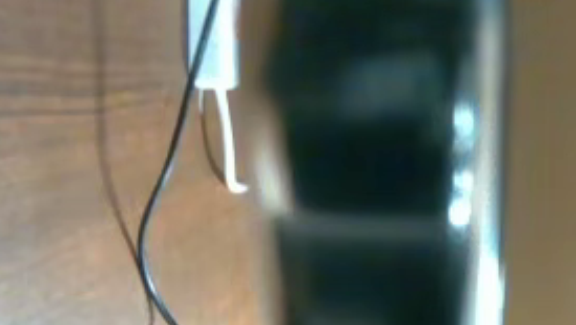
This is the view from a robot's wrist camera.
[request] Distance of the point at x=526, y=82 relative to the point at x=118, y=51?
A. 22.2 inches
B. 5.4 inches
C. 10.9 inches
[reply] A
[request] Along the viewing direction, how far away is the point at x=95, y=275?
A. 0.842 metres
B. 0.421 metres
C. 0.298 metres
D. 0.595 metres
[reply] B
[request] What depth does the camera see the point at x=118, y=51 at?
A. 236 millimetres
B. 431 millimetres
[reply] B
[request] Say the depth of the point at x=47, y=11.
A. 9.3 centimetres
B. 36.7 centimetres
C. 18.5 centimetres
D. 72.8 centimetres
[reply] B
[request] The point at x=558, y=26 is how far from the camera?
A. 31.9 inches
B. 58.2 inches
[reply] A
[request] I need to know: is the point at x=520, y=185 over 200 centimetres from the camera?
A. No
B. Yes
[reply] A
